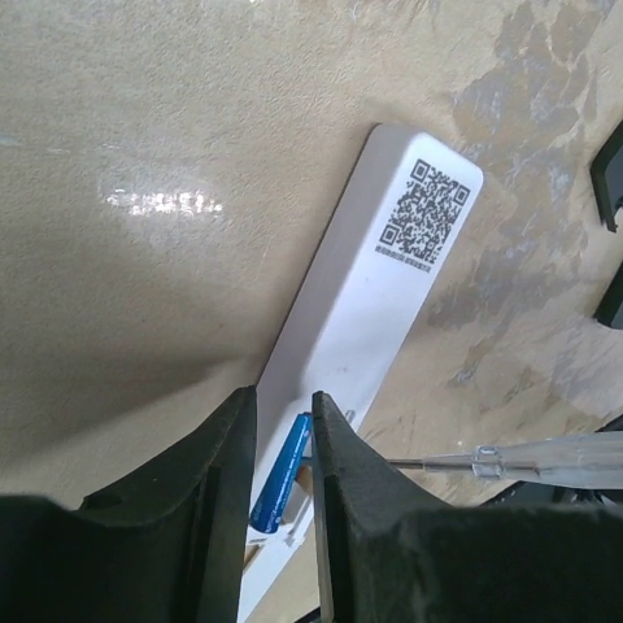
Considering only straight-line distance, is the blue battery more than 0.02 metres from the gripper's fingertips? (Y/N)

Y

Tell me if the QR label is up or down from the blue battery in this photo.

up

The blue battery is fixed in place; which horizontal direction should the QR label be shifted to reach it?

left

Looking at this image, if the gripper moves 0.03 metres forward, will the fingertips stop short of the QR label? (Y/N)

Y

